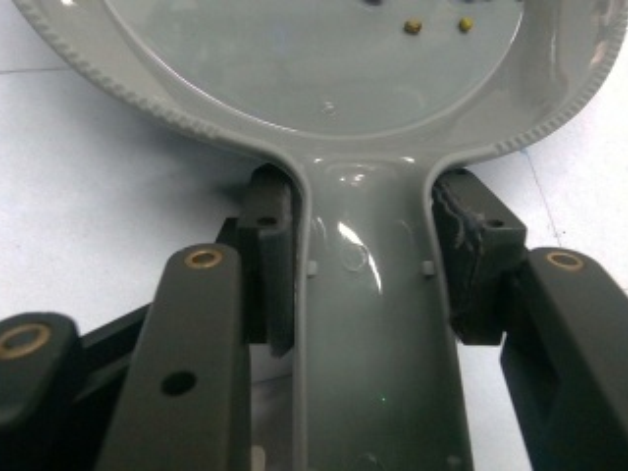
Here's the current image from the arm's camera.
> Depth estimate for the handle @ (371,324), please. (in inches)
3.1
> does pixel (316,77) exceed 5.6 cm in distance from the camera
yes
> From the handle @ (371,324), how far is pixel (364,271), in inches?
0.4
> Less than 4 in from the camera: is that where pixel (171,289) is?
yes
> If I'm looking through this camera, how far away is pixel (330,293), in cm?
8.1
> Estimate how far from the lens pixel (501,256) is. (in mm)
72
